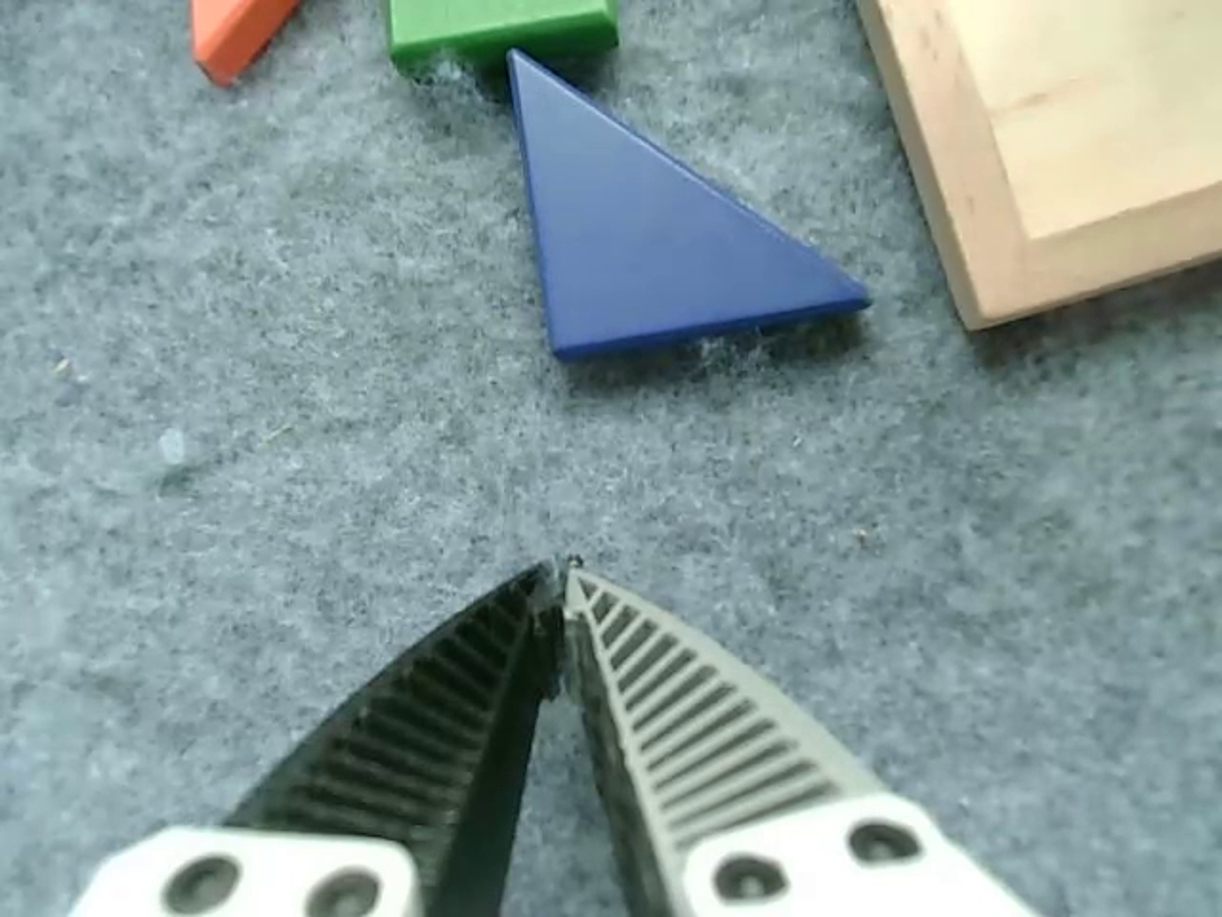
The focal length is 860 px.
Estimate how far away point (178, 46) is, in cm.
14.5
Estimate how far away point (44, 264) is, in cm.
14.5
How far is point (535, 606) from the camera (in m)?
0.119
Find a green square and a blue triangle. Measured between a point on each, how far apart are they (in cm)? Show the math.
Green square: pixel (478, 29), depth ~ 13.0 cm
Blue triangle: pixel (652, 258), depth ~ 12.6 cm
Offset in the image plane ~ 4.4 cm
Depth offset = 13.0 - 12.6 = 0.4 cm
Straight-line distance = sqrt(offset in the image plane**2 + depth offset**2) = sqrt(4.4**2 + 0.4**2) = 4.4 cm
